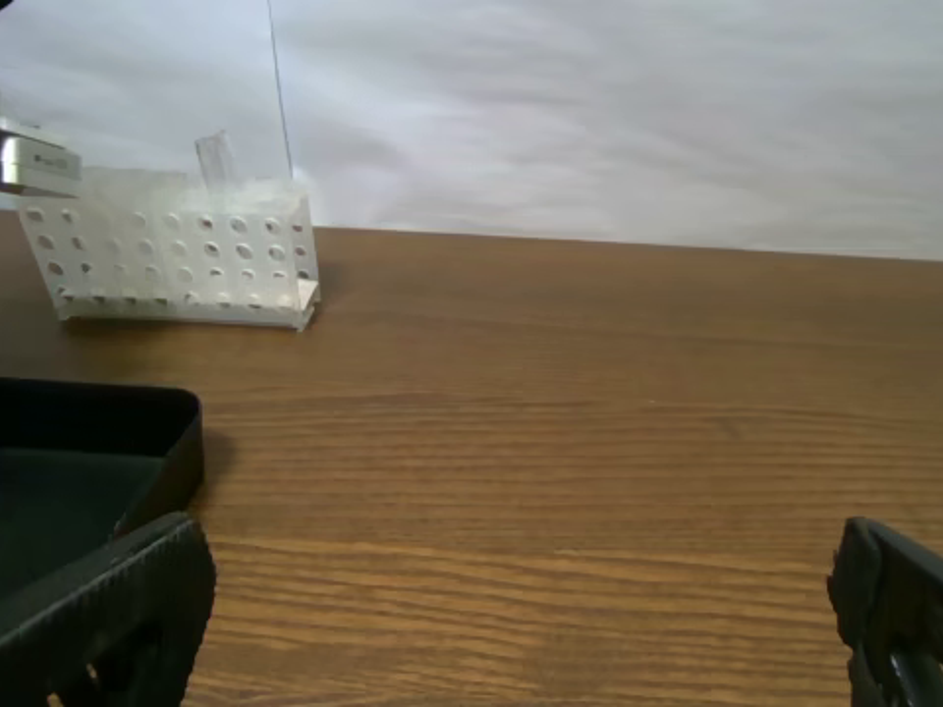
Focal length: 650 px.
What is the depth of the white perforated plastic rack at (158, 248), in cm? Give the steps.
Actual span ≈ 18.8 cm
Edges: (30, 240), (314, 255)
Span in pixels = √((314 − 30)² + (255 − 240)²) = 284 px
Depth = focal length × actual span / span in pixels = 650 × 18.8 / 284 = 43.0 cm
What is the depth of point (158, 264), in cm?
44.1
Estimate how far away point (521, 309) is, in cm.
50.8
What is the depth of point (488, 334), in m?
0.472
